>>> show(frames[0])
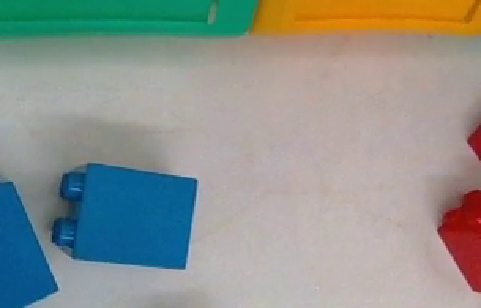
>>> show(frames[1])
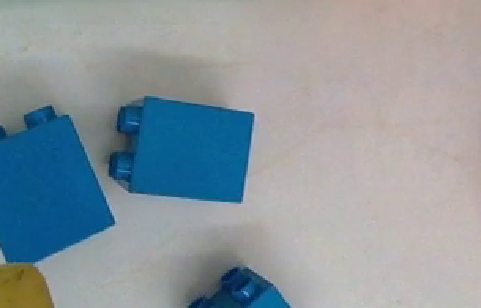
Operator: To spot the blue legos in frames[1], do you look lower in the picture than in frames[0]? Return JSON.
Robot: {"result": "no"}
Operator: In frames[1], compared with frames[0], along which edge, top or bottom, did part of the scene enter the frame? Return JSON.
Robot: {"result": "bottom"}
